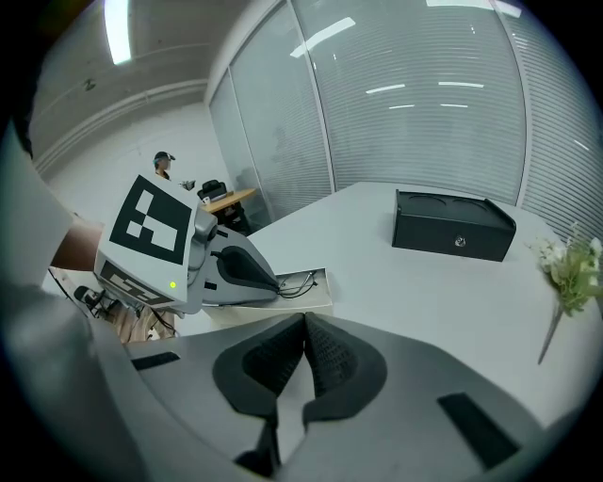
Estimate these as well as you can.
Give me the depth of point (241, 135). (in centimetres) 155.8
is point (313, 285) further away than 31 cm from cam no
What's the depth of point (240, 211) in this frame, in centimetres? 190.7
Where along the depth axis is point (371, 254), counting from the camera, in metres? 0.271
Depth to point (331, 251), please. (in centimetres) 30.9
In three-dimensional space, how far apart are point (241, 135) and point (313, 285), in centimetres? 219.7
